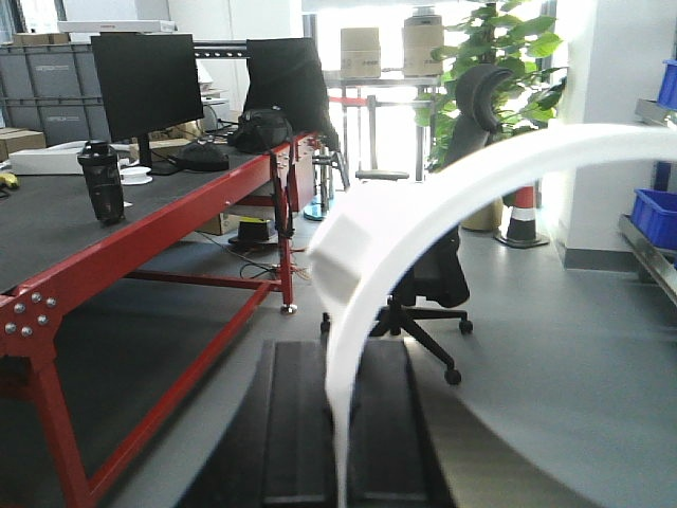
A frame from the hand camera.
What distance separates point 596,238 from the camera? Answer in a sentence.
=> Seen from the camera, point 596,238 lies at a depth of 2.59 meters.
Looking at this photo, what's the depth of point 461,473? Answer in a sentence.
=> Along the camera's viewing axis, point 461,473 is 0.07 meters out.
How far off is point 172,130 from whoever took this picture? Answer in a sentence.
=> Measured from the camera, point 172,130 is 2.23 meters away.
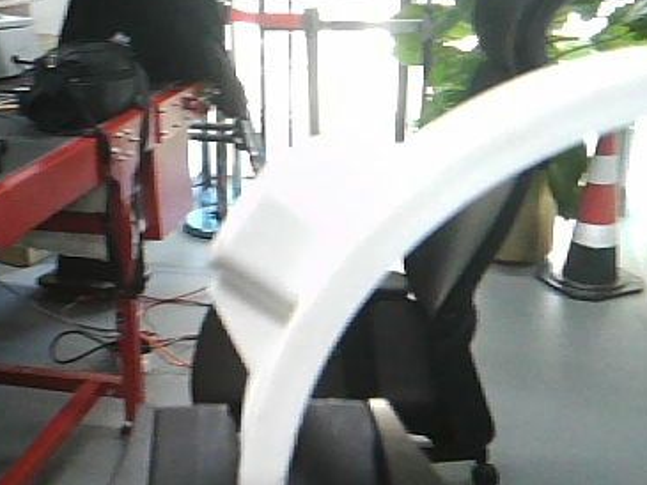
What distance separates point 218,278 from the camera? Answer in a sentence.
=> Seen from the camera, point 218,278 lies at a depth of 0.12 meters.
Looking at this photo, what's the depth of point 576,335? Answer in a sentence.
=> Along the camera's viewing axis, point 576,335 is 2.47 meters out.
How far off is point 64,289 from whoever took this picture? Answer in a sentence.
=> Measured from the camera, point 64,289 is 2.77 meters away.
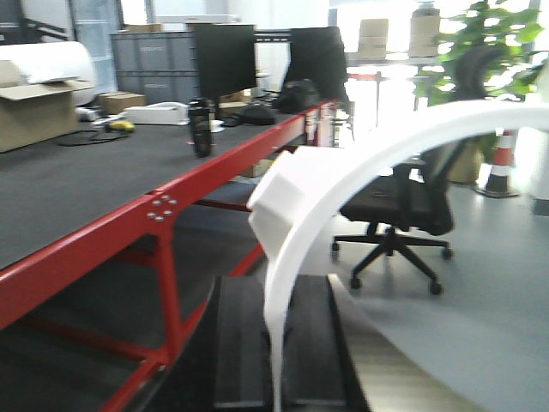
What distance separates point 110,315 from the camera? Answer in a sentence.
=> Seen from the camera, point 110,315 lies at a depth of 1.95 meters.
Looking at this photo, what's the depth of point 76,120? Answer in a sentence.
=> Along the camera's viewing axis, point 76,120 is 1.94 meters out.
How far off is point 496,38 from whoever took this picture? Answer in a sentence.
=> Measured from the camera, point 496,38 is 2.84 meters away.
